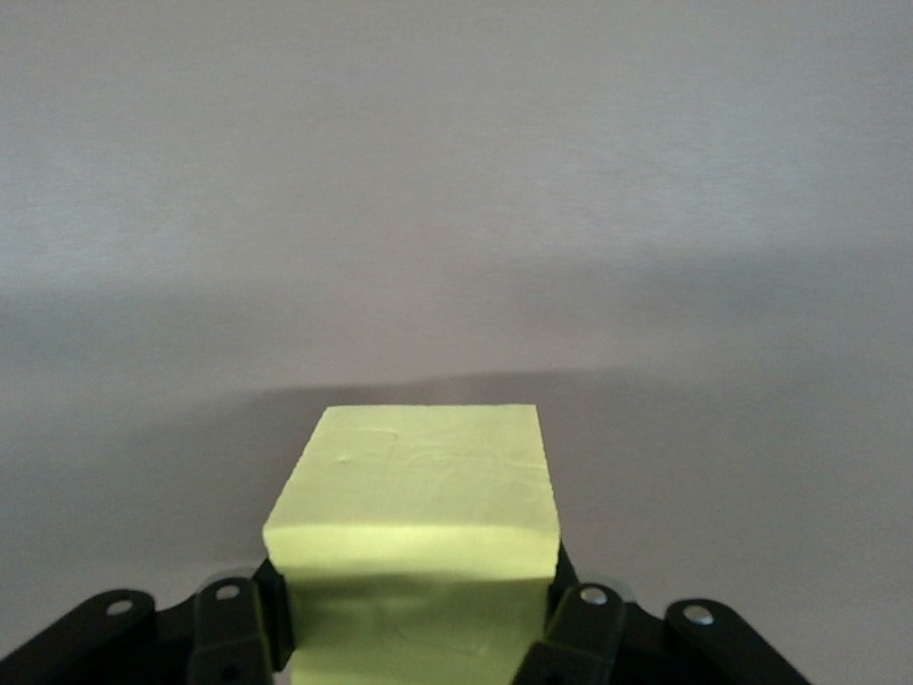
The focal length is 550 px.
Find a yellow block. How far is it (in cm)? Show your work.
Position in the image: (410, 531)
Opposite edges: (266, 545), (558, 545)
Apparent span = 558 - 266 = 292 px
Actual span ≈ 6.2 cm
Depth = focal length * actual span / apparent span = 550 * 6.2 / 292 = 11.7 cm
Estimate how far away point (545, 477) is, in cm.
13.0
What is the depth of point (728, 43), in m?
0.232
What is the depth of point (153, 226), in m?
0.218
